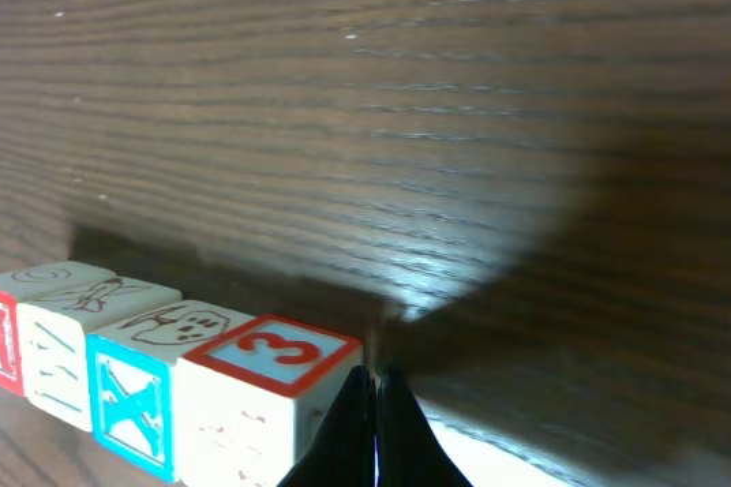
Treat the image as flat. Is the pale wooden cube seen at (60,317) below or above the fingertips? above
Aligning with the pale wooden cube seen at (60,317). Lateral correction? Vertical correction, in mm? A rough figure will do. 75 millimeters left, 9 millimeters up
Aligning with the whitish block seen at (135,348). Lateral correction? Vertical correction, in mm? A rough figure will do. 51 millimeters left, 9 millimeters up
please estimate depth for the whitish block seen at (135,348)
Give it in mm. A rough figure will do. 97 millimeters
